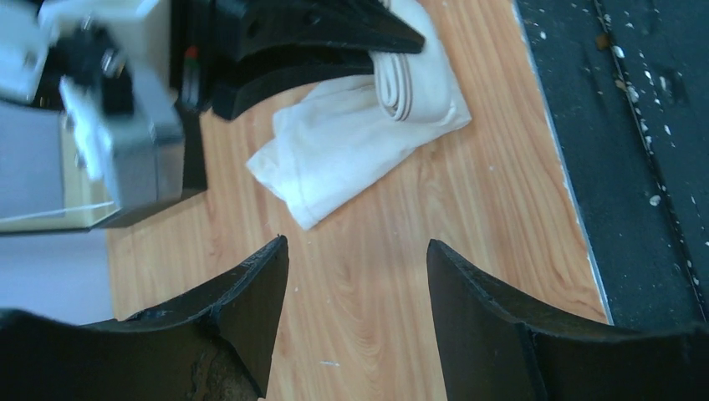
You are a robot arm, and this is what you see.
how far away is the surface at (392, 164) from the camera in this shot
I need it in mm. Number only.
267
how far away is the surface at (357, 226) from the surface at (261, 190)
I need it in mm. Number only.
127
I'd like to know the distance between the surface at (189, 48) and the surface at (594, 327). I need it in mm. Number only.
165
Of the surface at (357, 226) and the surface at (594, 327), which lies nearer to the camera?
surface at (594, 327)
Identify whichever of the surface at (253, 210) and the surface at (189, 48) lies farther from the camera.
surface at (253, 210)
